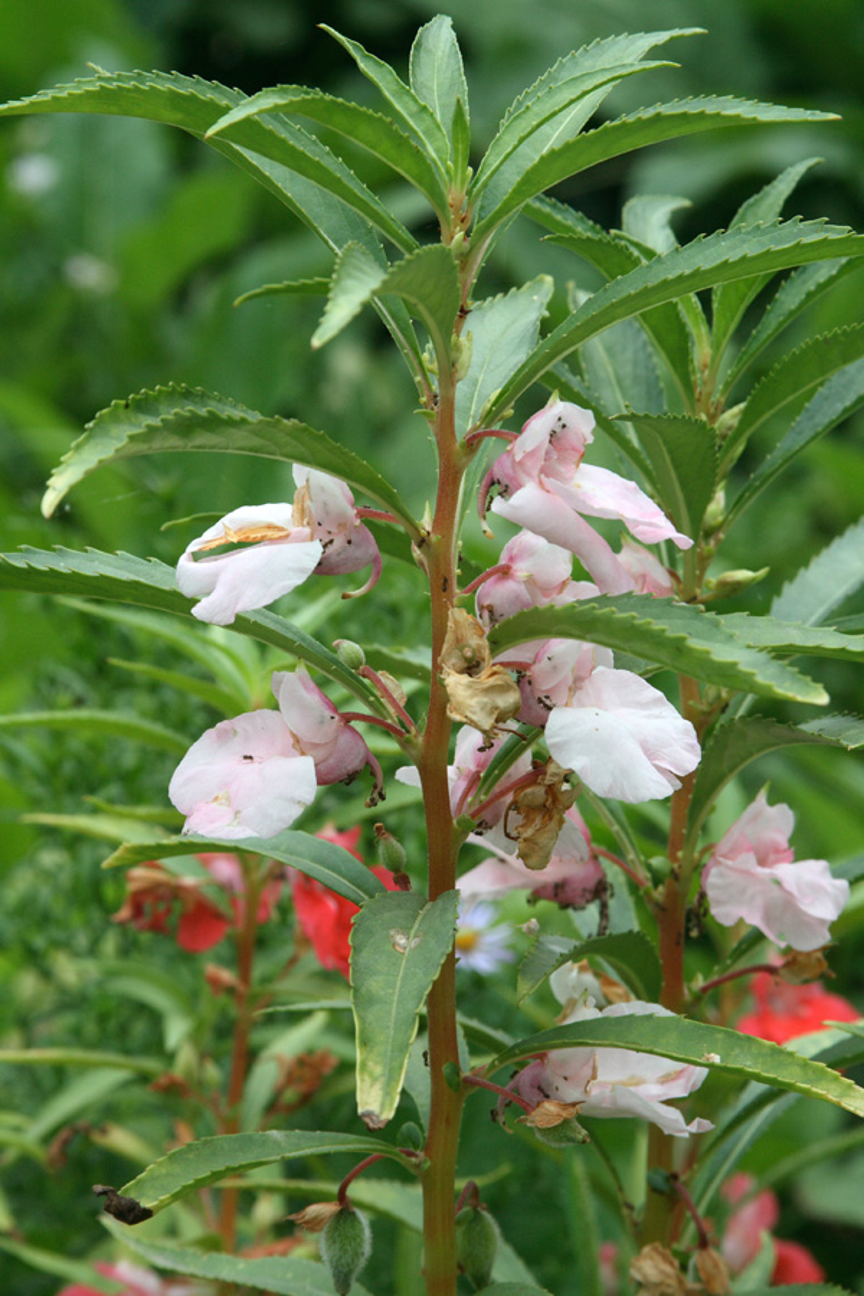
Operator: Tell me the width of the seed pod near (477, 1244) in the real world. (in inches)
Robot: 0.3
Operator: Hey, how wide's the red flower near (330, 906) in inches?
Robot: 1.3
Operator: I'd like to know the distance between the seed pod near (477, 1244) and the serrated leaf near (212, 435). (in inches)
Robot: 6.3
